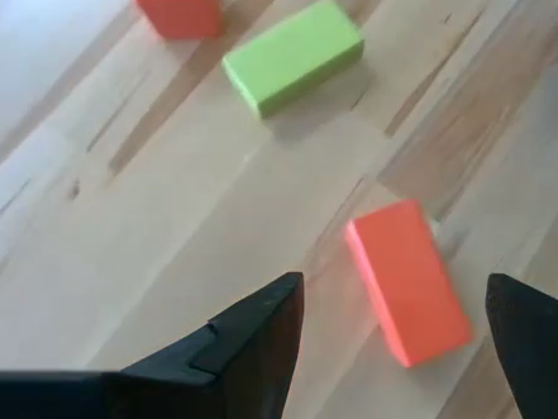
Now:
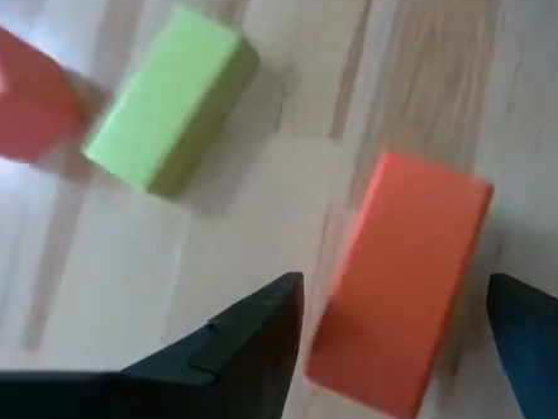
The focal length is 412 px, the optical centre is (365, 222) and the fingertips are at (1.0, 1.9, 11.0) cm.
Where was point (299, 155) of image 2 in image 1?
[359, 132]
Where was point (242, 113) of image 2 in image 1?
[333, 85]
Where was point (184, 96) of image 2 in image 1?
[307, 58]
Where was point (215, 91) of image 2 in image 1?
[327, 65]
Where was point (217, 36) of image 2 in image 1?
[343, 30]
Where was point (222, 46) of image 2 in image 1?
[345, 42]
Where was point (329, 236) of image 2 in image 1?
[355, 194]
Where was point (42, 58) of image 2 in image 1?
out of view
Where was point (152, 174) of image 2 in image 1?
[265, 96]
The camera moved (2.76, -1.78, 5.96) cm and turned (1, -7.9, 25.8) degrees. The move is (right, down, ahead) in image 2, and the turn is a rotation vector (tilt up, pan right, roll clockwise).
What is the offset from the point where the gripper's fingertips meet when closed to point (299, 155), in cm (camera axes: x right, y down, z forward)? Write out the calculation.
In image 1: (359, 132)
Lens distortion: small
Corrected for the turn = (359, 132) rotated by (-1, 7.9, -25.8) degrees = (377, 138)
Disparity in x = 377 − 299 = 78 px
Pixels from centre = 377 − 365 = 12 px
Depth = (focal length × move right − pixels from centre × move ahead) / disparity = (412 × 2.76 − 12 × 5.96) / 78 = (1137.12 − 71.52) / 78 = 1065.6 / 78 = 13.7 cm
Right of the camera = (x − centre x) × depth / focal length = (299 − 365) × 13.7 / 412 = -2.2 cm
Down from the camera = (y − centre y) × depth / focal length = (155 − 222) × 13.7 / 412 = -2.2 cm
Offset = (right, down, depth) − fingertips = (-2.2, -2.2, 13.7) − (1.0, 1.9, 11.0) = (-3.2, -4.1, 2.7) cm
Is that point where the fingertips would close? no
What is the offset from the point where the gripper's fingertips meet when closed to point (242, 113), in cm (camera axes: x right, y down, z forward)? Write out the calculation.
In image 1: (333, 85)
Lens distortion: small
Corrected for the turn = (333, 85) rotated by (-1, 7.9, -25.8) degrees = (334, 109)
Disparity in x = 334 − 242 = 92 px
Pixels from centre = 334 − 365 = -31 px
Depth = (focal length × move right − pixels from centre × move ahead) / disparity = (412 × 2.76 − (-31) × 5.96) / 92 = (1137.12 − (-184.76)) / 92 = 1321.88 / 92 = 14.4 cm
Right of the camera = (x − centre x) × depth / focal length = (242 − 365) × 14.4 / 412 = -4.3 cm
Down from the camera = (y − centre y) × depth / focal length = (113 − 222) × 14.4 / 412 = -3.8 cm
Offset = (right, down, depth) − fingertips = (-4.3, -3.8, 14.4) − (1.0, 1.9, 11.0) = (-5.3, -5.7, 3.4) cm
Is that point where the fingertips would close? no
